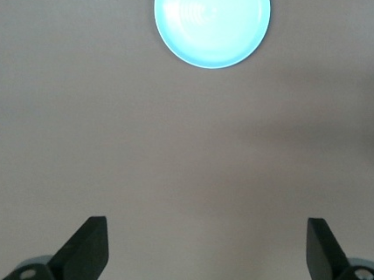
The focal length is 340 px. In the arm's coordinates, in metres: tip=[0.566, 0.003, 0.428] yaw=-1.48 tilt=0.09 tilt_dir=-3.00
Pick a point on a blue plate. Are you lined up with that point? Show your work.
Blue plate: pixel (212, 10)
Going straight down, the gripper lands at: (221, 101)
Offset right in the picture ~ -0.009 m
Offset up in the picture ~ 0.152 m
Picture right, in the arm's axes = (cos(yaw), sin(yaw)) = (cos(-1.48), sin(-1.48)) = (0.091, -0.996)
Picture up, in the arm's axes = (-sin(yaw), cos(yaw)) = (0.996, 0.091)
Move = offset right * picture right + offset up * picture up = -0.009 * (0.091, -0.996) + 0.152 * (0.996, 0.091) = (0.151, 0.023) m
Target = tip + move = (0.566, 0.003) + (0.151, 0.023) = (0.717, 0.026) m
Length of the move = sqrt(0.151**2 + 0.023**2) = 0.153 m
Lined up (within 0.02 m)? 0.153 >= 0.02, so no
